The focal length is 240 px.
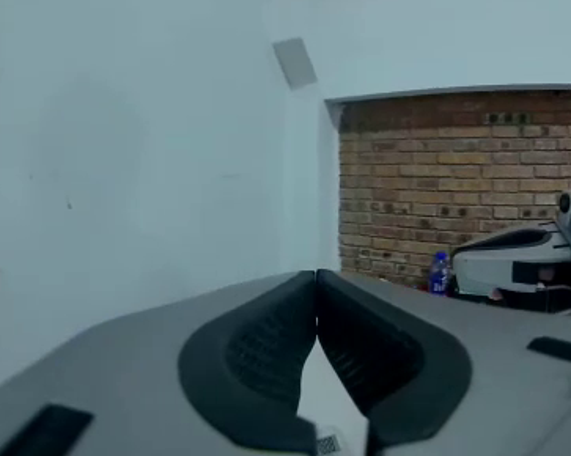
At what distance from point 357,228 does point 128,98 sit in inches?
46.15

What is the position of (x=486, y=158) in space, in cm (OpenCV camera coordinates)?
(94.8, -27.4, 85.6)

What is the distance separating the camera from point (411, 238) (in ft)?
3.760

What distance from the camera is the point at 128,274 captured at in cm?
60.2

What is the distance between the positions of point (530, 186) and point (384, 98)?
2.855ft

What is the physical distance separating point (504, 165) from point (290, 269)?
118.1 centimetres

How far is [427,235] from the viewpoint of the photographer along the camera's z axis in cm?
109.9

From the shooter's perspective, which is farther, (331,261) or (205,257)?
(331,261)

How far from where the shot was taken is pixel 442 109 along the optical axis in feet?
2.949

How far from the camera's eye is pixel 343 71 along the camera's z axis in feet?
3.107

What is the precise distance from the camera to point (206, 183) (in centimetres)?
76.8

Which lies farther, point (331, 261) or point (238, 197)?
point (331, 261)

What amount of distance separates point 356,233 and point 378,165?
392mm

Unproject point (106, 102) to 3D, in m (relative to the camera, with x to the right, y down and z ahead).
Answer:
(-0.447, -0.267, 0.459)

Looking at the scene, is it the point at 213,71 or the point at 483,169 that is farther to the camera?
the point at 483,169

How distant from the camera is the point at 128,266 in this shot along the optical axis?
59.8 cm

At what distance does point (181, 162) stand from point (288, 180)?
0.590 meters

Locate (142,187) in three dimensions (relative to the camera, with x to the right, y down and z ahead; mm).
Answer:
(-382, -88, 594)

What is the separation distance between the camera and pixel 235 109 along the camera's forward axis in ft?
2.626

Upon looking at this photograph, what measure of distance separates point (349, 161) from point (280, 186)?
417mm

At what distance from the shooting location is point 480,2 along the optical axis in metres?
0.522
